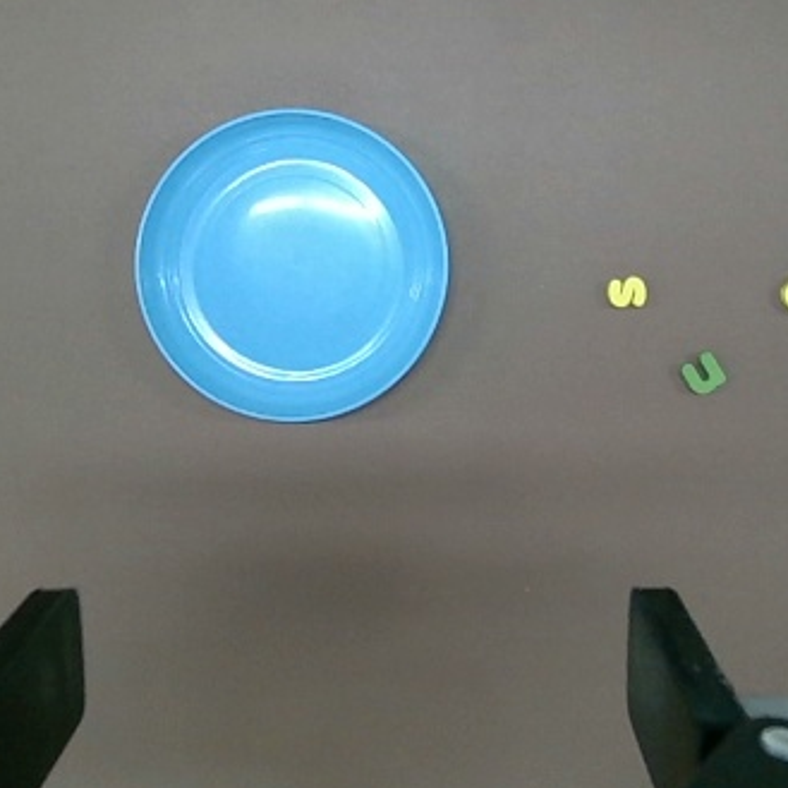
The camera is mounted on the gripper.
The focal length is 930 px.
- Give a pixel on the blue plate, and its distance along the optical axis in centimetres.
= [293, 264], 60.3 cm
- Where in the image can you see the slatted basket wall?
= Not in view
